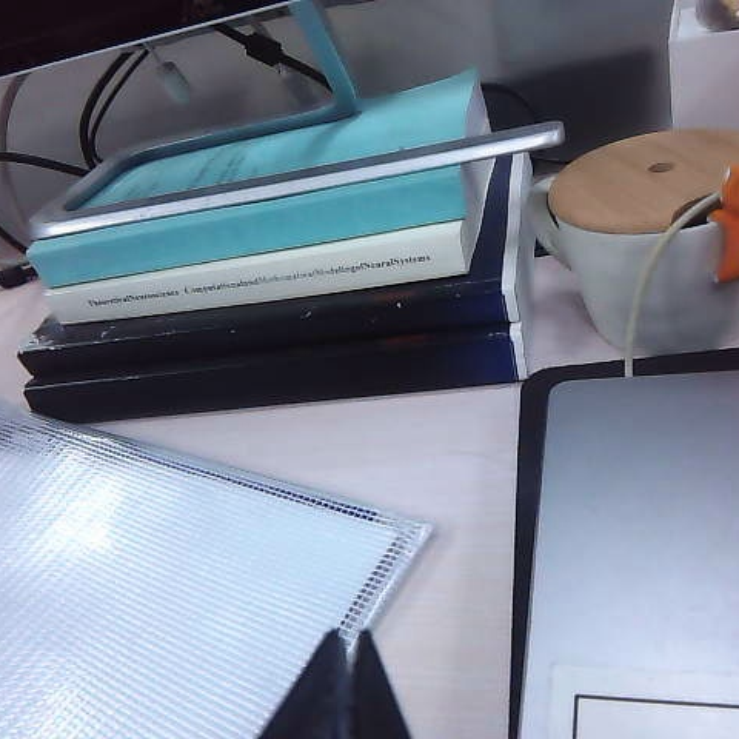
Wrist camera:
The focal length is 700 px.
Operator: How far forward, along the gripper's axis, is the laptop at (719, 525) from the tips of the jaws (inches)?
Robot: approximately 4 inches
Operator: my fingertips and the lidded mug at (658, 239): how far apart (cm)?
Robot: approximately 25 centimeters
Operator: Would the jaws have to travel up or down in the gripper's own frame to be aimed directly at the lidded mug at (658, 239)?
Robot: down
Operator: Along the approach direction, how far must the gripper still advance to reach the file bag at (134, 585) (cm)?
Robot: approximately 14 centimeters
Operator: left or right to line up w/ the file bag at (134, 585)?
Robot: left
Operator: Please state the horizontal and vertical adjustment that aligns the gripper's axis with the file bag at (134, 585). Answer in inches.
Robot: 4 inches left, then 6 inches down
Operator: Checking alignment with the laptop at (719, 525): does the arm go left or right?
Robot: right
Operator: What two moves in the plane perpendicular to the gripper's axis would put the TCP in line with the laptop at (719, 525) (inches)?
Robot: 4 inches right, then 3 inches down
